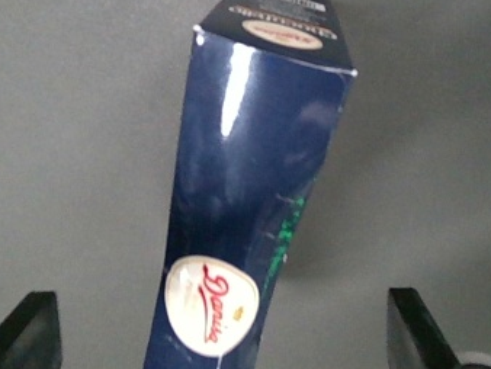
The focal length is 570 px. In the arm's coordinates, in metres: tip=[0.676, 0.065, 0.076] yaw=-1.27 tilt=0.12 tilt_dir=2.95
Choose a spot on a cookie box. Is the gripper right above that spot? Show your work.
Cookie box: at (227, 262)
Where the gripper would land: (217, 289)
Error right in the image: about 0.005 m
Error up in the image: about 0.022 m
Image right, in the arm's axes = (cos(yaw), sin(yaw)) = (cos(-1.27), sin(-1.27)) = (0.296, -0.955)
Image up, in the arm's axes = (-sin(yaw), cos(yaw)) = (0.955, 0.296)
Move = error right * image right + error up * image up = 0.005 * (0.296, -0.955) + 0.022 * (0.955, 0.296) = (0.022, 0.002) m
Target = tip + move = (0.676, 0.065) + (0.022, 0.002) = (0.698, 0.067) m
Length of the move = sqrt(0.022^2 + 0.002^2) = 0.022 m
Lined up (within 0.02 m)? 0.022 >= 0.02, so no
